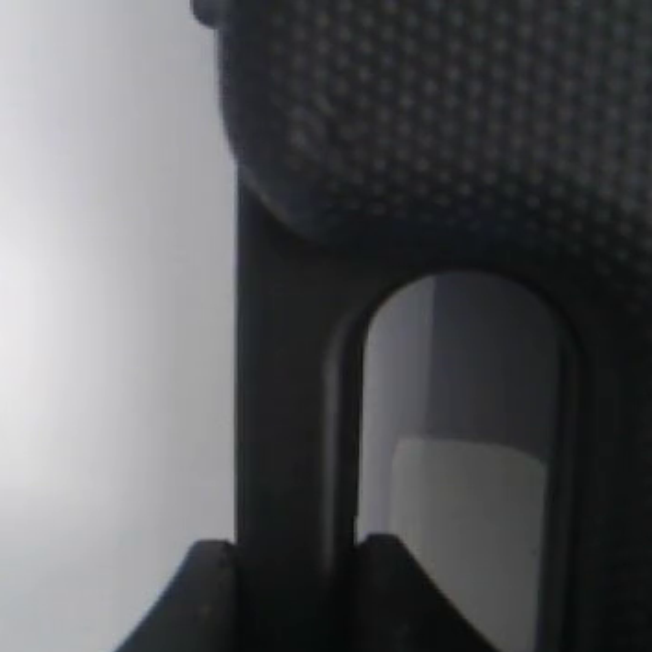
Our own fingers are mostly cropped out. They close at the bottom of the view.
Looking at this frame, how far are the fingertips from the dotted case shell at column 621, row 221?
6.8 cm.
